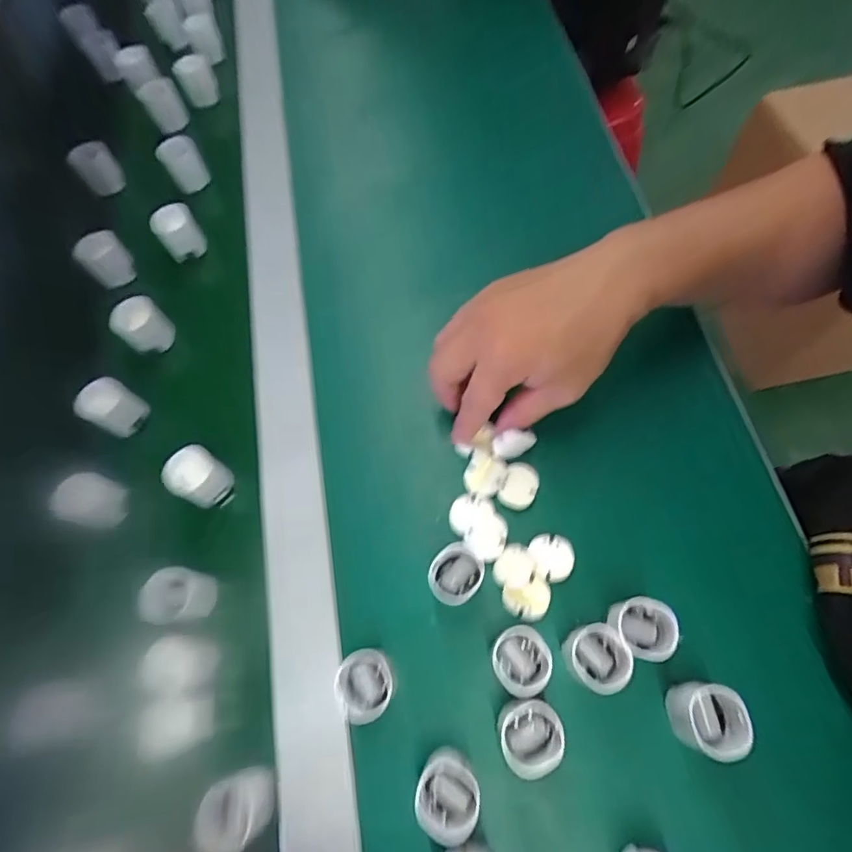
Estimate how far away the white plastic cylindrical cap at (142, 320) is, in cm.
39.2
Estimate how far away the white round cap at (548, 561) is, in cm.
31.4
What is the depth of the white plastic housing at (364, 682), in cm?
27.9
